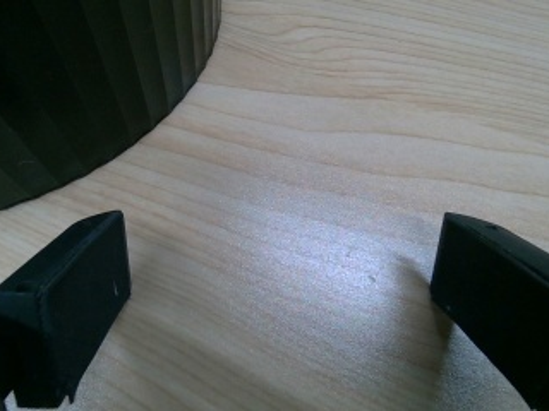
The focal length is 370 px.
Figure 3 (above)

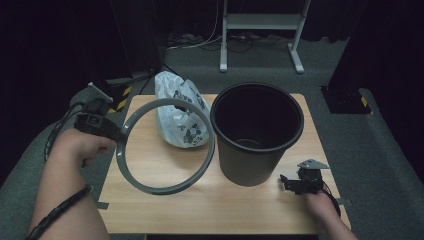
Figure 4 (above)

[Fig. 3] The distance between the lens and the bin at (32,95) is three inches.
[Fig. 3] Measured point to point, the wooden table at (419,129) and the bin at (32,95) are five inches apart.
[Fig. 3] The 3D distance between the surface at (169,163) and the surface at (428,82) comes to four inches.
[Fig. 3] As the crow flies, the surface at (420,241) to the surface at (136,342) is three inches.
